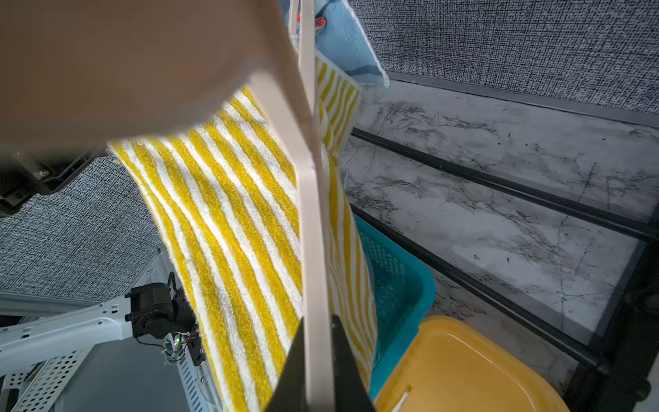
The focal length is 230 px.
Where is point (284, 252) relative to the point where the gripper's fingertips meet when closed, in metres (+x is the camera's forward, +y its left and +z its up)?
(0.043, 0.023, 0.021)

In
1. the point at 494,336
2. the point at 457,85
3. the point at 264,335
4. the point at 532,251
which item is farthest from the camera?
the point at 457,85

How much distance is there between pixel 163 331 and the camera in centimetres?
48.9

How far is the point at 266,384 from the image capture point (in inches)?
4.72

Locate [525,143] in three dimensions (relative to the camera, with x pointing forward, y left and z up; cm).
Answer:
(39.9, -35.6, 9.1)

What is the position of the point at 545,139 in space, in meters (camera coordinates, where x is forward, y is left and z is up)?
(0.388, -0.379, 0.095)

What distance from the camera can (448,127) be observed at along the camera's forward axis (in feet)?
1.56

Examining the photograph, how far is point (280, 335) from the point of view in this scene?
4.99 inches

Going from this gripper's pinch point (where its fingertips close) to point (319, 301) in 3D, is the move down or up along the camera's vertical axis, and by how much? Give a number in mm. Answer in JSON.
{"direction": "up", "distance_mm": 22}

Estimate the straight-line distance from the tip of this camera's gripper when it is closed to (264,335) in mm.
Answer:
53

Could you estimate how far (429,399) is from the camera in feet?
1.03

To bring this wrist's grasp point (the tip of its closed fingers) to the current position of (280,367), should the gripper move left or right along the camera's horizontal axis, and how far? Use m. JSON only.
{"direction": "left", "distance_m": 0.022}

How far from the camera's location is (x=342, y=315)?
0.11 meters

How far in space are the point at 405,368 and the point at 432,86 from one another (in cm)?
53.8

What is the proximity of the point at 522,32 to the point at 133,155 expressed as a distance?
52.4 cm

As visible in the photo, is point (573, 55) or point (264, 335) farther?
point (573, 55)

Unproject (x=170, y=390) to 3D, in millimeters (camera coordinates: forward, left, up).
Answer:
(507, 332, -392)

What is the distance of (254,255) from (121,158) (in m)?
0.12

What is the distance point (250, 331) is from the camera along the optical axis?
0.14 m

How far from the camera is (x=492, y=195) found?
15.30 inches

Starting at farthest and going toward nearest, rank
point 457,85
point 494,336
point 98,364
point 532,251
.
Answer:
point 98,364 > point 457,85 > point 532,251 > point 494,336

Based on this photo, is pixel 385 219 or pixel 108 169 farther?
pixel 108 169

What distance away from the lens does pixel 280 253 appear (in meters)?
0.14

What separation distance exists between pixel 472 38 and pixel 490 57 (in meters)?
0.04

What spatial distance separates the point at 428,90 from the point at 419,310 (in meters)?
0.47

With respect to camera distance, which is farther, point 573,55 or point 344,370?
point 573,55

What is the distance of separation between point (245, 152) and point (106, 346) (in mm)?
868
